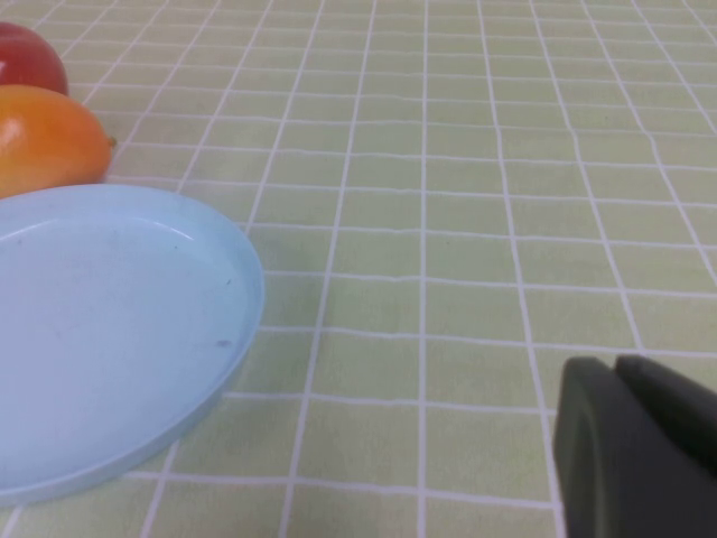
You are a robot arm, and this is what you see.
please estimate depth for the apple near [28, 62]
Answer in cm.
Its depth is about 40.9 cm.
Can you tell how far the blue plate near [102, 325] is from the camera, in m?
I'd say 0.320 m.
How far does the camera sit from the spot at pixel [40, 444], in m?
About 0.271 m from the camera.
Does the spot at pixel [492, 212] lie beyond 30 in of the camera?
No
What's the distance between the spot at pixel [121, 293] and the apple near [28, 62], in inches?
It's about 6.9 in.
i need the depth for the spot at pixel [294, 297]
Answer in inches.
The spot at pixel [294, 297] sits about 13.5 in away.
